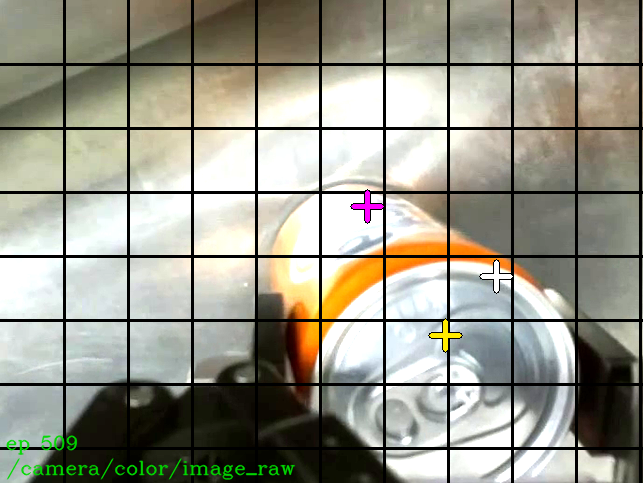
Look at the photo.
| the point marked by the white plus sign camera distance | 141 mm |
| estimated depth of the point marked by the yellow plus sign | 142 mm |
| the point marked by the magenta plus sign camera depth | 184 mm |
